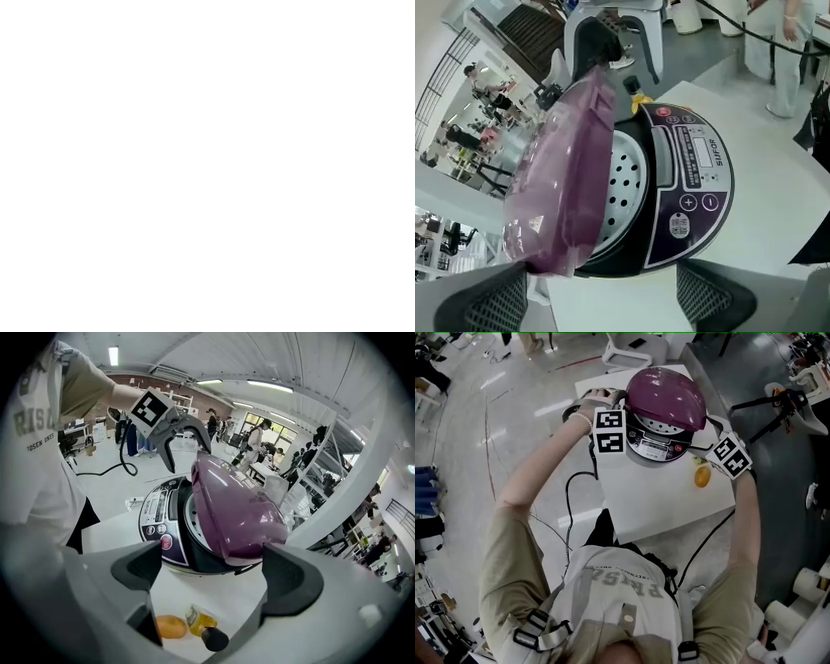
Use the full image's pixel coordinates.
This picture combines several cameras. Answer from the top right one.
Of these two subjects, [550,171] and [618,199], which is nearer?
[550,171]

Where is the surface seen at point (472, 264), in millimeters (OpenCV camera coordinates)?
(-1578, 1003, 932)

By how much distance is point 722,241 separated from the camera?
0.261 metres

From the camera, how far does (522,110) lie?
2.361 meters

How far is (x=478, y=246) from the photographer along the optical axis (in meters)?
0.994

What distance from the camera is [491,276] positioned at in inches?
1.53

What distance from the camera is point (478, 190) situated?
1.043m

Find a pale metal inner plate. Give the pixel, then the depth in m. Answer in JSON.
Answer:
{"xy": [623, 192], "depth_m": 0.243}

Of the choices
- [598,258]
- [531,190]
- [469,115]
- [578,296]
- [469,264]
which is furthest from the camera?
[469,115]

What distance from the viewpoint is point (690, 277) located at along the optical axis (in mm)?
61

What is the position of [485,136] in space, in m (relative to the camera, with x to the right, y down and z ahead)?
(-4.028, -1.030, 3.492)

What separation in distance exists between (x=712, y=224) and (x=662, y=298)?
0.244 metres

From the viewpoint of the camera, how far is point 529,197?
74 mm

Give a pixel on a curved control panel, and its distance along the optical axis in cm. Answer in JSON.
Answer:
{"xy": [694, 186], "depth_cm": 13.8}

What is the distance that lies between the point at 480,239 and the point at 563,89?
1.651 meters

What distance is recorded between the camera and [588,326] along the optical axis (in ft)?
0.794

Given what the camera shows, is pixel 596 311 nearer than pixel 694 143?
No

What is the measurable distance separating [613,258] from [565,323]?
1.182 ft

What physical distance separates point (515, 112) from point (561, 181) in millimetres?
3277
